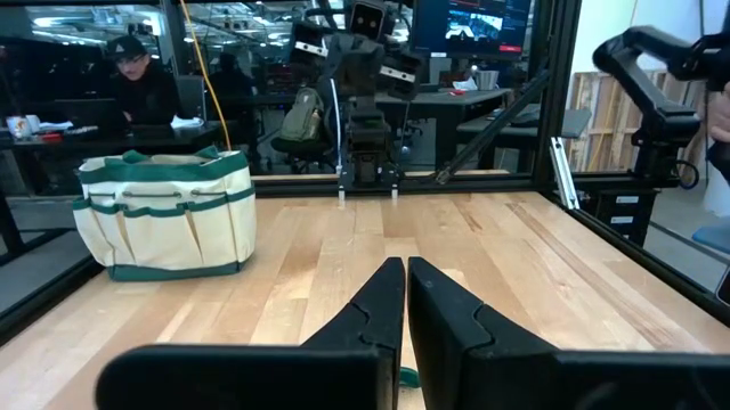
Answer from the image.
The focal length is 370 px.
[request] Sideways, where's the bag @ (165, 206) compared to the fingertips (cm)?
[reply] Left by 23.9 centimeters.
[request] Approach-axis distance from fingertips to the bag @ (165, 206), please. In cm, please.
[reply] Approximately 29.2 centimeters.
